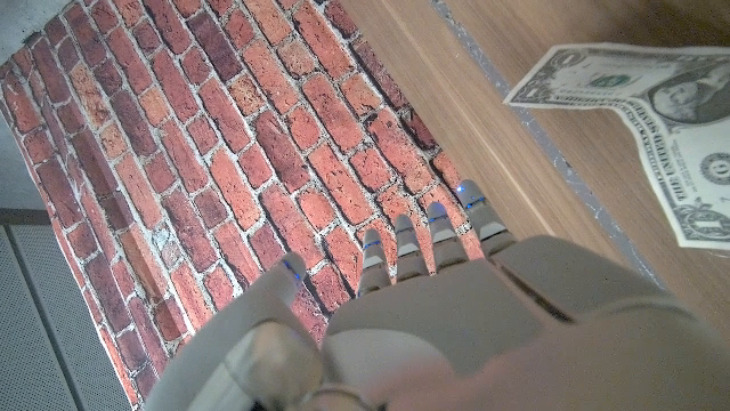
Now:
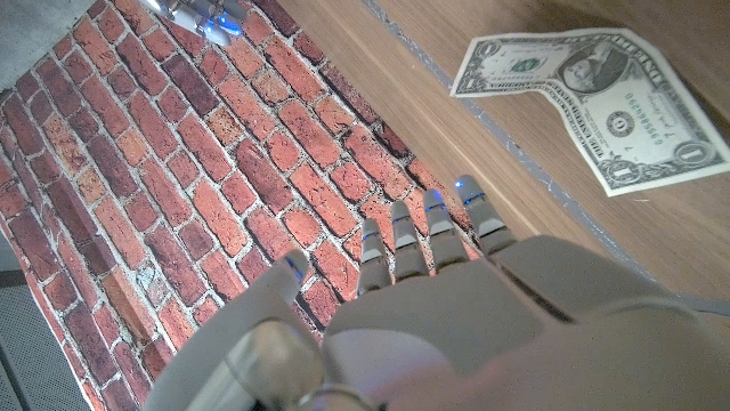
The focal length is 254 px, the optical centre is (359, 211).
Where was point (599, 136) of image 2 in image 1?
[686, 176]
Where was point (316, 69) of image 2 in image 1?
[346, 42]
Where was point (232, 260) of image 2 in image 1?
[244, 234]
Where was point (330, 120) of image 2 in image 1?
[355, 100]
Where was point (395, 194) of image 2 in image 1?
[415, 188]
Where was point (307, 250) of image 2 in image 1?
[319, 234]
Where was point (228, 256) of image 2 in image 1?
[241, 229]
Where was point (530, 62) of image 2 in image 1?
[618, 78]
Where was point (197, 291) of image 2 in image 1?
[209, 259]
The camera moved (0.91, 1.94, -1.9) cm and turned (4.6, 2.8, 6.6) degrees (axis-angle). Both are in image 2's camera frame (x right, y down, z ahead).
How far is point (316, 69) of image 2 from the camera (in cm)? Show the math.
Match in image 1: (346, 42)
Lens distortion: small, but non-square pixels can throw off triangulation
Depth ~ 58.3 cm
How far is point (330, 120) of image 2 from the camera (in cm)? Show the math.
Match in image 1: (355, 100)
Lens distortion: small, but non-square pixels can throw off triangulation
Depth ~ 56.2 cm
